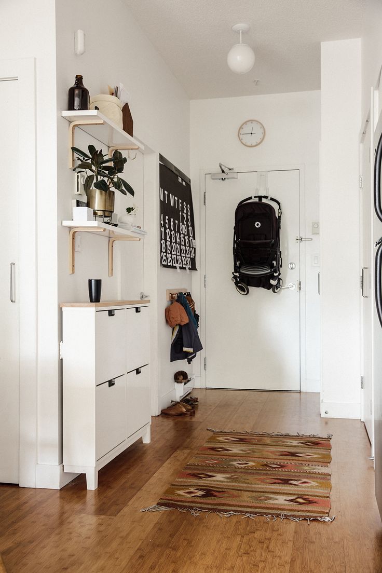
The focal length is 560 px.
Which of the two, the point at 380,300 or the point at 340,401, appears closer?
the point at 380,300

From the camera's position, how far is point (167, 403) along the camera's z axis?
4.56 metres

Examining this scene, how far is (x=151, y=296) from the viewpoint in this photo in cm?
429

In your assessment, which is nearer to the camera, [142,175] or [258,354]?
[142,175]

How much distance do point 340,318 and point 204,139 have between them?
2427 mm

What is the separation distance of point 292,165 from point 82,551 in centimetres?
417

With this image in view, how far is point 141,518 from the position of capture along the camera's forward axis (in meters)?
2.30

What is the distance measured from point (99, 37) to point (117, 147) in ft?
2.07

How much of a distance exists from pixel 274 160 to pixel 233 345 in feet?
6.06

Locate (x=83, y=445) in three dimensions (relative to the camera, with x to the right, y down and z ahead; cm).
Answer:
(-51, 75, 263)

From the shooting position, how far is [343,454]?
322 centimetres

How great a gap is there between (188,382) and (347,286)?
178 centimetres

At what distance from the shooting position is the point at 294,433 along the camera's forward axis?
3699 millimetres

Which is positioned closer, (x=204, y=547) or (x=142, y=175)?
(x=204, y=547)

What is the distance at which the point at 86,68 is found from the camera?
3.05 m

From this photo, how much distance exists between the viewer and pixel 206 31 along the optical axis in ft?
13.5

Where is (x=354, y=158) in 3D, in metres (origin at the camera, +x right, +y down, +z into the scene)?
(1.23, -0.97, 4.20)

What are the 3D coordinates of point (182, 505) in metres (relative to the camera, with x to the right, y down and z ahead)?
(-0.04, 0.96, 2.43)

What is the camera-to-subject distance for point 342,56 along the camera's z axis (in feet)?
14.1

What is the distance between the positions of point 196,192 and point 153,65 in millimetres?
1484

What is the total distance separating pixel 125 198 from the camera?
12.8ft

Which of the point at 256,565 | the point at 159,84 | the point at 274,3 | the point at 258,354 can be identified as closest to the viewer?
the point at 256,565

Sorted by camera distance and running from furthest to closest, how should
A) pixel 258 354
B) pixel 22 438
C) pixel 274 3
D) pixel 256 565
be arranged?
1. pixel 258 354
2. pixel 274 3
3. pixel 22 438
4. pixel 256 565
